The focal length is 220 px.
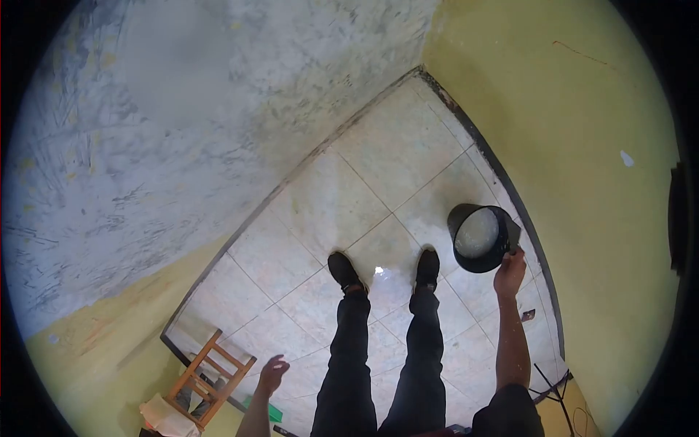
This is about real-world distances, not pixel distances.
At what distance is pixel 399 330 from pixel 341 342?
0.478 metres

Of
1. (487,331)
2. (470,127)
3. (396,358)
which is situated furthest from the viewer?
(396,358)

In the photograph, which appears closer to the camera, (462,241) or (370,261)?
(462,241)

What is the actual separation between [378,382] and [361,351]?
79.9 cm

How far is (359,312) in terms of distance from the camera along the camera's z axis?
79.7cm

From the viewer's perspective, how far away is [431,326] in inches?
27.41

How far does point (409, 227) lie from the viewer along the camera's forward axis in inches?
35.02

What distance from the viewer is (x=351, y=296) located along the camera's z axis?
2.741 feet

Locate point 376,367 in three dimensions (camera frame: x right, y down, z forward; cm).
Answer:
(19.0, 91.1, 114.1)

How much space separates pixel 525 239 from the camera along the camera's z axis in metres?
0.790

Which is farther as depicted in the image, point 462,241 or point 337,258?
point 337,258

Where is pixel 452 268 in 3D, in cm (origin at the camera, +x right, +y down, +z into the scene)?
(47.5, 21.9, 89.2)

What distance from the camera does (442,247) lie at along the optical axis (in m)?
0.877

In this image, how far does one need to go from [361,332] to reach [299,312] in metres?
0.500

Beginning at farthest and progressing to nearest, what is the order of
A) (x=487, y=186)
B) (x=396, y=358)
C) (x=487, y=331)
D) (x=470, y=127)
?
(x=396, y=358) > (x=487, y=331) > (x=487, y=186) > (x=470, y=127)

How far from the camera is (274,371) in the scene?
484 millimetres

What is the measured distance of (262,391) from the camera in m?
0.422

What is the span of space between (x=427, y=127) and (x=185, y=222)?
84.7 cm

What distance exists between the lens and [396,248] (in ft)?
3.037

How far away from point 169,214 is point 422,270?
84.4 centimetres

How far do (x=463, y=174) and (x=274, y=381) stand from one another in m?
0.962

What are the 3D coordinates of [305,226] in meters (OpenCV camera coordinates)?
(-0.174, 0.032, 0.965)

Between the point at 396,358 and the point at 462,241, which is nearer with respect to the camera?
the point at 462,241
